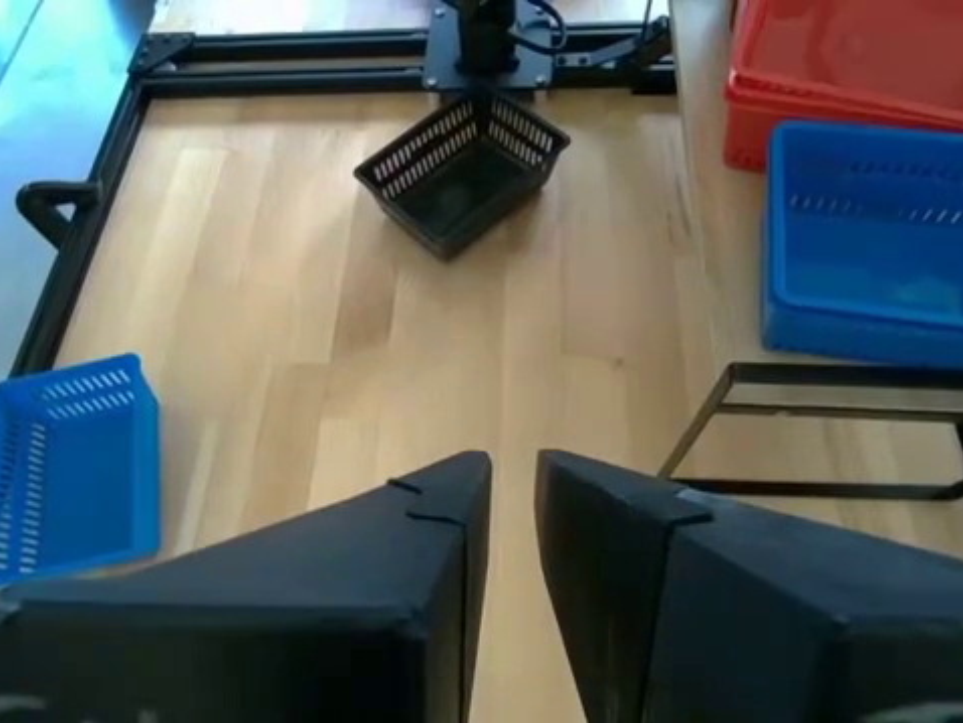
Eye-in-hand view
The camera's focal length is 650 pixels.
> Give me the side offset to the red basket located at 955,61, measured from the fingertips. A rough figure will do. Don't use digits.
Right by twenty-nine centimetres.
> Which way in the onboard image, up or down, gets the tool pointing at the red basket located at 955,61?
Up.
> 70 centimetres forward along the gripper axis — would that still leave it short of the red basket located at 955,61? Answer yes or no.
No.
